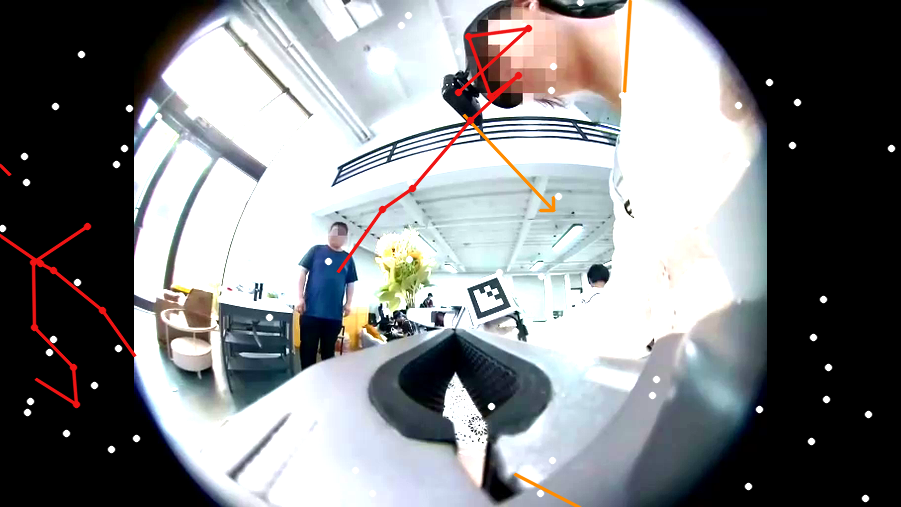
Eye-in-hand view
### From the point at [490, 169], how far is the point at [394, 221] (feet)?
7

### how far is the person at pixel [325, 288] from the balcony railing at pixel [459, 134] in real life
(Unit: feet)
8

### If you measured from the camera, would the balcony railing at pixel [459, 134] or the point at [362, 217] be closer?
balcony railing at pixel [459, 134]

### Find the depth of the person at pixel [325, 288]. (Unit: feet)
4

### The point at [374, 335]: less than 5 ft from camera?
No.

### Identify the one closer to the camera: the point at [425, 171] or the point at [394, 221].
point at [425, 171]

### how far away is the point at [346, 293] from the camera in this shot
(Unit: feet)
4

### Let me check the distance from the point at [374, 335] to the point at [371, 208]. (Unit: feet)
8

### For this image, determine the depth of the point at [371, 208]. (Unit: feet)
8

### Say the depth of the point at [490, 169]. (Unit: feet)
4

